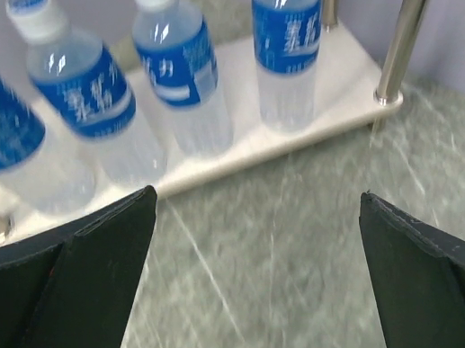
**Question:** If I tell you to grab whichever is farther right in the image, which do you take, the white cap near (37,17) or the bottle near (174,46)?
**Answer:** The bottle

**Question:** If a divider were set up midway between the white cap near (37,17) and the bottle near (174,46), which compartment would the bottle near (174,46) end up in, from the camera's view: right or left?
**Answer:** Right

